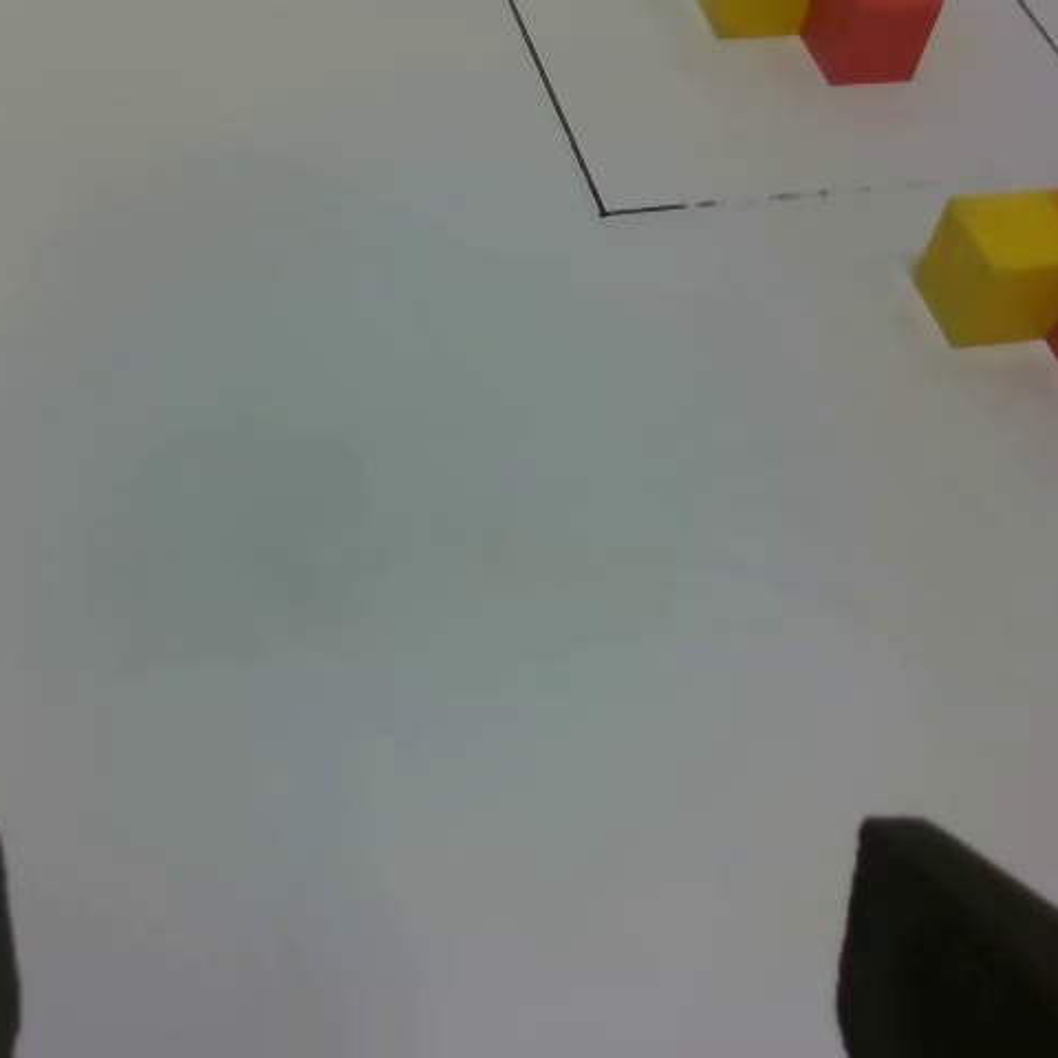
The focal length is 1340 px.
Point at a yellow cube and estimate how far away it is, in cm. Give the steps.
Location: (1006, 265)
Opposite edges: (1006, 192), (1006, 342)
Size in pixels = 342 - 192 = 150 px
Real size ~ 5.5 cm
Depth = focal length * real size / size in pixels = 1340 * 5.5 / 150 = 49.1 cm
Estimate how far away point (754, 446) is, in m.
0.473
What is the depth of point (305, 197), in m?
0.545
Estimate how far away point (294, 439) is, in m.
0.467
